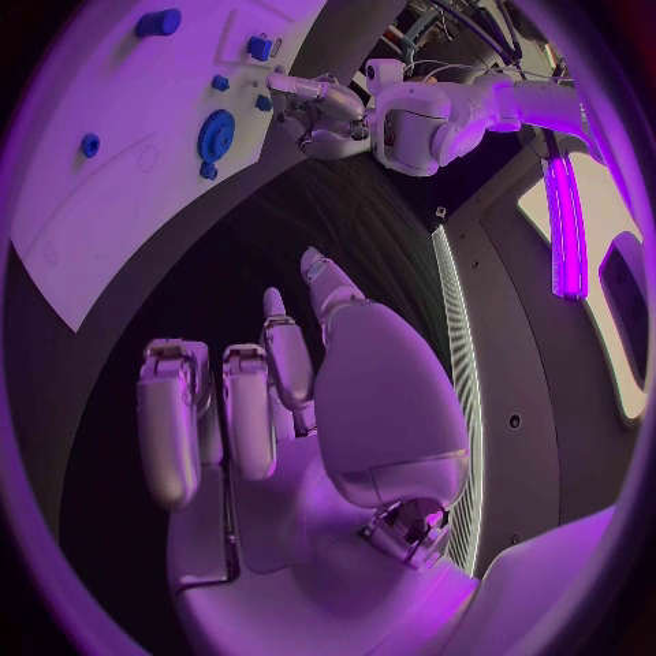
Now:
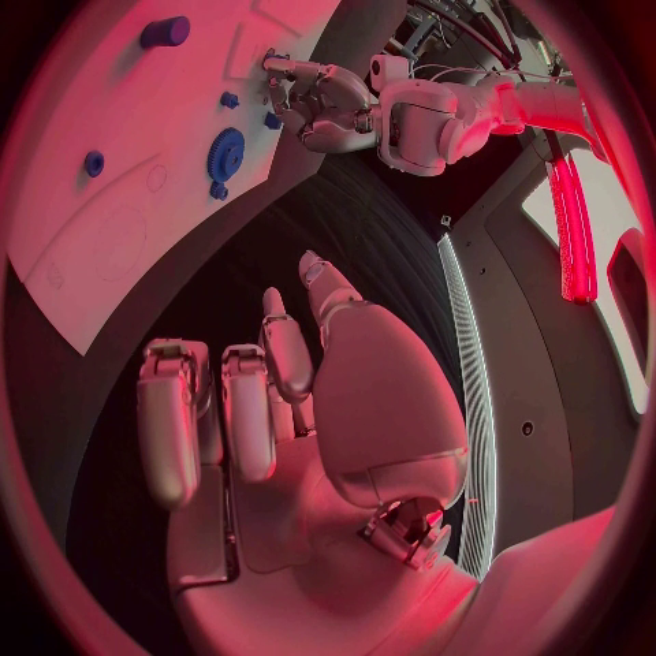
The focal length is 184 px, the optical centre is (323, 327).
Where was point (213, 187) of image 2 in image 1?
[203, 168]
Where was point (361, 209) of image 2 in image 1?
[355, 196]
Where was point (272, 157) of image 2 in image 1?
[264, 139]
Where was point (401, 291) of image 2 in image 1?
[392, 279]
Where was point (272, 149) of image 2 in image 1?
[263, 131]
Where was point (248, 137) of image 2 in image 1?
[238, 118]
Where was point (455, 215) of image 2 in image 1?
[451, 207]
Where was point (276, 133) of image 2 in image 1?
[268, 115]
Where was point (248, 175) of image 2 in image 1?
[238, 156]
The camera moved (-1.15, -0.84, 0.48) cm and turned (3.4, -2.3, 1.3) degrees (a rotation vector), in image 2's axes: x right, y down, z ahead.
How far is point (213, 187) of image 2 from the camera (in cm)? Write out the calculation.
In image 1: (203, 168)
Lens distortion: too large to triangulate
Depth: about 19.7 cm
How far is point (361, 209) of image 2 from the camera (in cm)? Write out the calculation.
In image 1: (355, 196)
Lens distortion: too large to triangulate
Depth: about 134.8 cm
